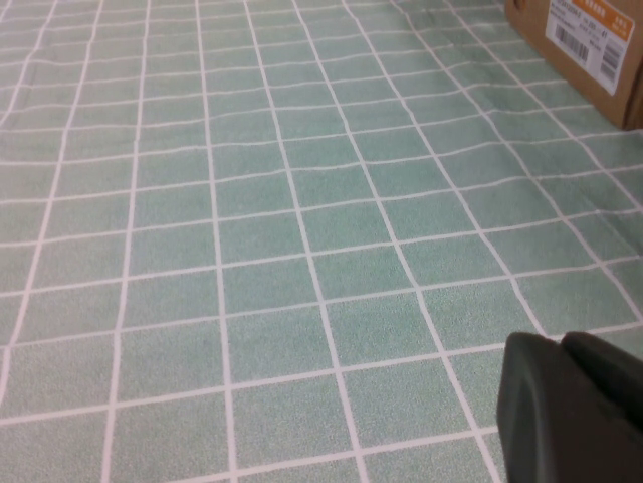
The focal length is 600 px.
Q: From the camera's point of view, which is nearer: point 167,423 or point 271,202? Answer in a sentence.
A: Measured from the camera, the closer of point 167,423 and point 271,202 is point 167,423.
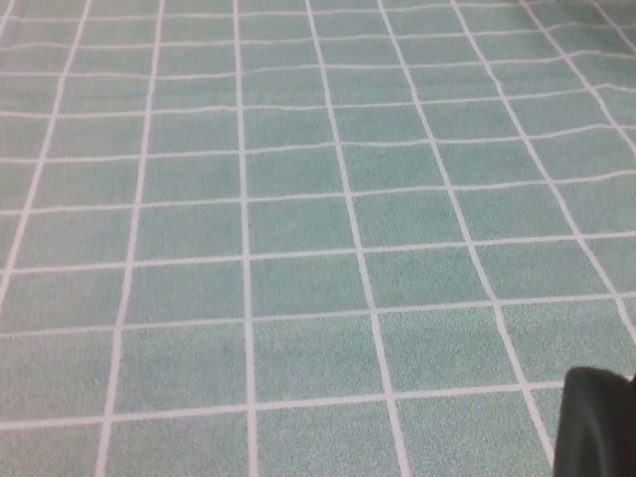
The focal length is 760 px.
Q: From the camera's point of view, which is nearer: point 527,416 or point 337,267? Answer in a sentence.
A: Measured from the camera, the closer of point 527,416 and point 337,267 is point 527,416.
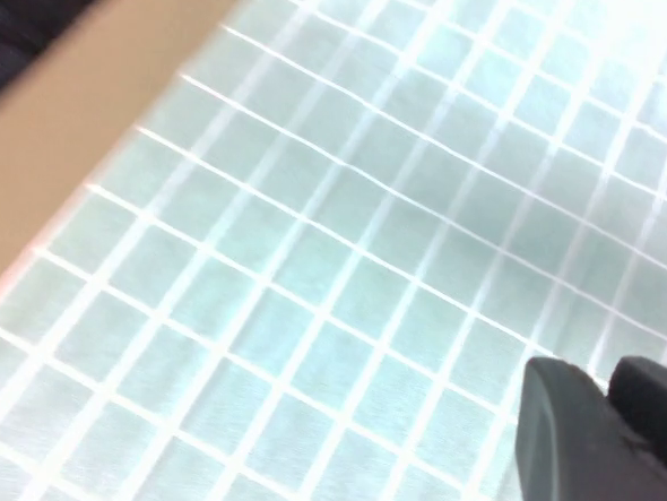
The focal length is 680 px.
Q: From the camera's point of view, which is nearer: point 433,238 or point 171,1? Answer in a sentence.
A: Measured from the camera, the closer of point 433,238 and point 171,1 is point 171,1.
